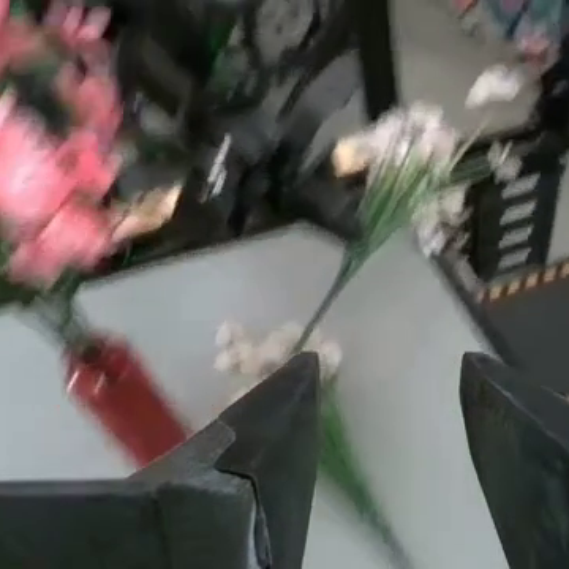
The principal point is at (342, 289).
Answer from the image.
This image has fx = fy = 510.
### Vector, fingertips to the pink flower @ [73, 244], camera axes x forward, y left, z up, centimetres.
6.4, 10.2, 3.5

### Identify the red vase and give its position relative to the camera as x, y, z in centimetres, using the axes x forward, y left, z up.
35.2, 16.0, -6.7

